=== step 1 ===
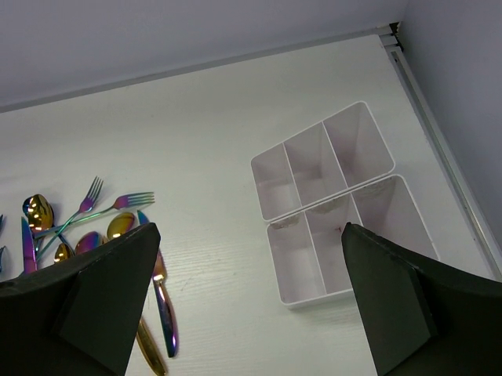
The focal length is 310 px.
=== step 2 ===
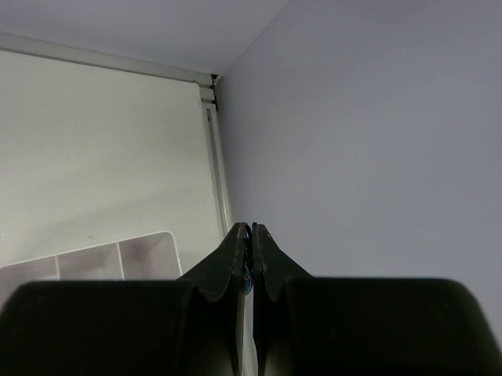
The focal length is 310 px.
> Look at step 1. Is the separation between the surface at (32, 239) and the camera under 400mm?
no
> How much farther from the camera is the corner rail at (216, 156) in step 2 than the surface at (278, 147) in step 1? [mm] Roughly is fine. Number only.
130
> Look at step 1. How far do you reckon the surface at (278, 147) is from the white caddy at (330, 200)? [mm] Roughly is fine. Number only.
103
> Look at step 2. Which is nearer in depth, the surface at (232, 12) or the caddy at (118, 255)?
caddy at (118, 255)
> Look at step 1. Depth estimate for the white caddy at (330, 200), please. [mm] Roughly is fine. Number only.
332
